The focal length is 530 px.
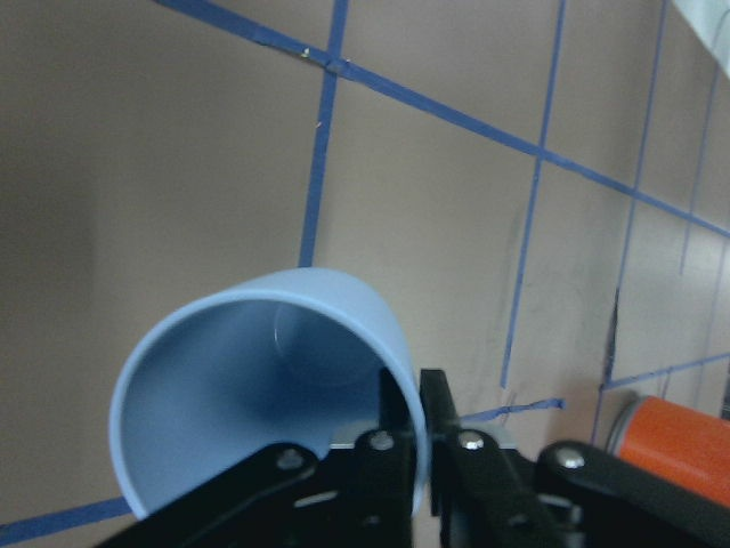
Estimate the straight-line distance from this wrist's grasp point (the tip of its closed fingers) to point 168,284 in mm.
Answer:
149

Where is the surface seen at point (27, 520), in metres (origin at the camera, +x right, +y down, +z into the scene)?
(-0.149, 0.107, 0.228)

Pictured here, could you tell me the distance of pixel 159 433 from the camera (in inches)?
6.00

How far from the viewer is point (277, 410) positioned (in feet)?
0.70

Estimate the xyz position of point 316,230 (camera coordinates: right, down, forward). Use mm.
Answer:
(-34, -24, 310)

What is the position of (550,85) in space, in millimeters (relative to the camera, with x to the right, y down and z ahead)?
(154, -163, 465)

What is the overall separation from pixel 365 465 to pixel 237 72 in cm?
21.5

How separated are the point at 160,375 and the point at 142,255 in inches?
4.12

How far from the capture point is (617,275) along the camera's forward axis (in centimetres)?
64.6

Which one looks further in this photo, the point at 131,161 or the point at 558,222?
the point at 558,222

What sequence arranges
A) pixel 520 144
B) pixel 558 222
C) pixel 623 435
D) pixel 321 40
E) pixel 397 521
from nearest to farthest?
pixel 397 521 < pixel 321 40 < pixel 520 144 < pixel 558 222 < pixel 623 435

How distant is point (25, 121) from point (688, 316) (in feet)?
3.19

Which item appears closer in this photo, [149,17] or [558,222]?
[149,17]

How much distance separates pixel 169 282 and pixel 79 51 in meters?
0.10

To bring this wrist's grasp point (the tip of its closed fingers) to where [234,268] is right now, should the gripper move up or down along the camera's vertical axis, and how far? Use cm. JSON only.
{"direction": "up", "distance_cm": 4.0}

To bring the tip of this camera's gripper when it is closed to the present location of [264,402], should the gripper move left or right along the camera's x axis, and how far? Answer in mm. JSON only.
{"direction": "left", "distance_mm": 55}

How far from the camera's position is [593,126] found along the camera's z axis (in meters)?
0.53

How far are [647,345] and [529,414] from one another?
12.96 inches

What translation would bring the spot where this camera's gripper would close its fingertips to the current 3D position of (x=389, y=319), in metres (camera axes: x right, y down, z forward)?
(-0.005, -0.019, 0.065)

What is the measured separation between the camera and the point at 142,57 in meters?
0.23

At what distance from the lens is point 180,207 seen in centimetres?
25.1

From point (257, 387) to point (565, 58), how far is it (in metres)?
0.41

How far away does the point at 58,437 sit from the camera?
0.759ft

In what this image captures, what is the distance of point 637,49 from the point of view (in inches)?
22.77

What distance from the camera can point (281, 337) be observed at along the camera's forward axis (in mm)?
235

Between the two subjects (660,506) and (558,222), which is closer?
(660,506)

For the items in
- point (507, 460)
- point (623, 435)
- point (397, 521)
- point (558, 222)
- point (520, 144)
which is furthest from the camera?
point (623, 435)
